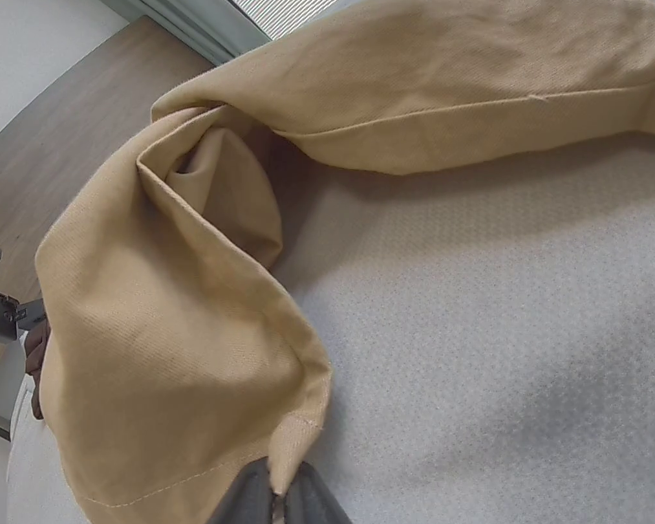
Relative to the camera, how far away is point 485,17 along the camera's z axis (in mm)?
88

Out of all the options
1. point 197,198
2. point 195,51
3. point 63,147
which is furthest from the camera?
point 195,51

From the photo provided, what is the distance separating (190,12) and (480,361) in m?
1.43

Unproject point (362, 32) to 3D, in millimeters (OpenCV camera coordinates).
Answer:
(13, -75, 99)

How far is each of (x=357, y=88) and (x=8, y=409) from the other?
109.8 centimetres

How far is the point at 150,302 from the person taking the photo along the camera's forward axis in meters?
0.07

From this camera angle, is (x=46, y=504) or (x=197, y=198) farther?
(x=46, y=504)

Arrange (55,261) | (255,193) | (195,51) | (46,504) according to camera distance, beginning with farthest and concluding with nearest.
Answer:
(195,51), (46,504), (255,193), (55,261)

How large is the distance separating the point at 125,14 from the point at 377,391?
1614 millimetres

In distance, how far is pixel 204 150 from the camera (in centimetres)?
11.3

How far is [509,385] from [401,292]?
0.04 meters

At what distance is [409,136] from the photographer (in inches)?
3.95

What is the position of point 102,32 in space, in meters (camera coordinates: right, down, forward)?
(-0.819, -0.908, 0.957)

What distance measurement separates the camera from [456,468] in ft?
0.20

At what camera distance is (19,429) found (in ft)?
1.39

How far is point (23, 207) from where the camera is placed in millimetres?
689

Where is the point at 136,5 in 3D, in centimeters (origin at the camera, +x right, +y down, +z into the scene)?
(-69.5, -101.7, 98.0)

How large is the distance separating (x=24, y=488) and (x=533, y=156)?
1.701ft

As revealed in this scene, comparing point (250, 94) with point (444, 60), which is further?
point (250, 94)

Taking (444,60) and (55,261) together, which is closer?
(55,261)

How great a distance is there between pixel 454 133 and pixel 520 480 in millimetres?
88

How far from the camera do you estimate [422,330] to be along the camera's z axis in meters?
0.09

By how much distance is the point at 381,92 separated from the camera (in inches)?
3.99
